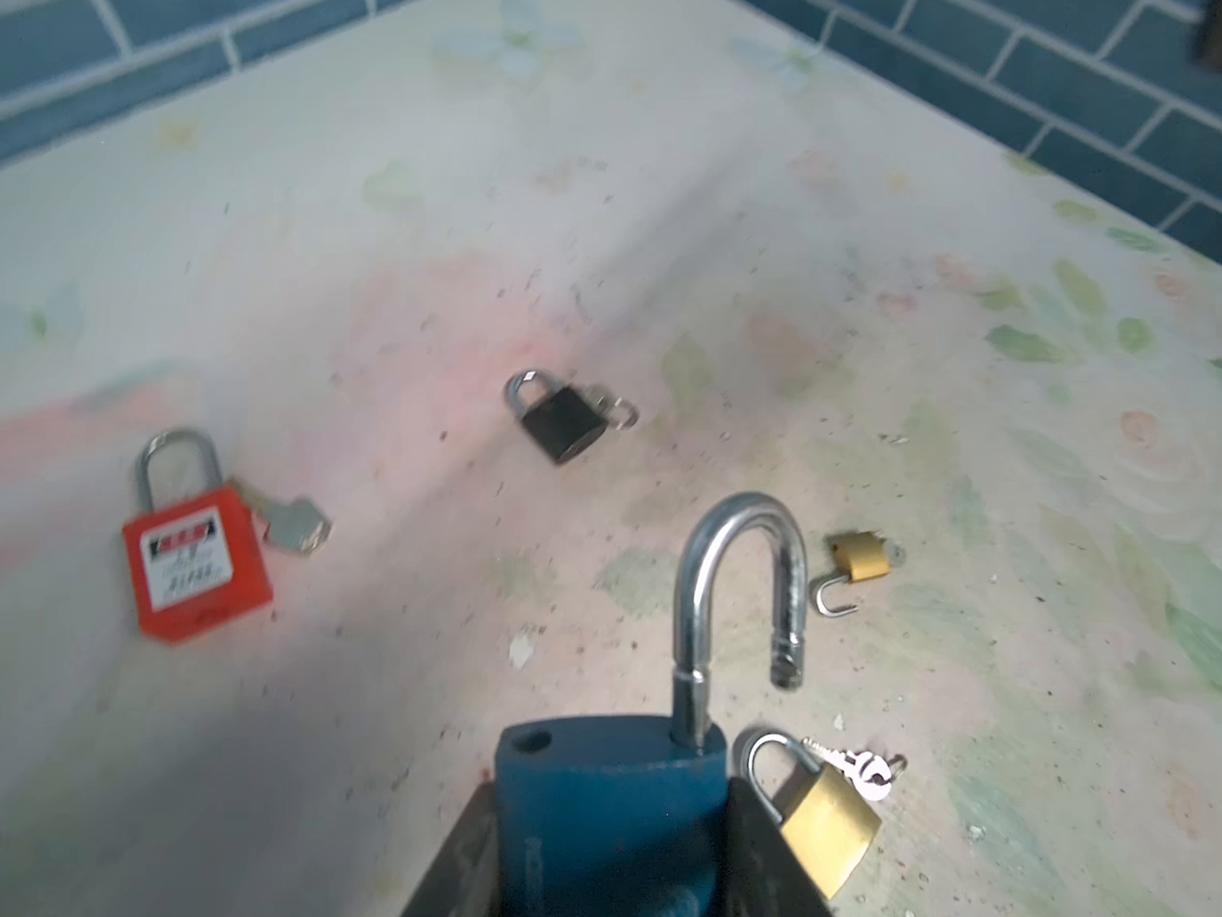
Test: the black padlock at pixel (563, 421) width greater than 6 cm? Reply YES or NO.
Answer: NO
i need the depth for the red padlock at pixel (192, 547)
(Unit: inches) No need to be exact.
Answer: ~8 in
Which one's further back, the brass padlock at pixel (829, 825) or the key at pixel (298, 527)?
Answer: the key
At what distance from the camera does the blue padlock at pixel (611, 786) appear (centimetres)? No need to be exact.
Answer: ~8 cm
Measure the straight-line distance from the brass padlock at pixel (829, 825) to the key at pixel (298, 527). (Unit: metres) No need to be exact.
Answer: ~0.24 m
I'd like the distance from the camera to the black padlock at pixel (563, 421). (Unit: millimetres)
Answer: ~263 mm
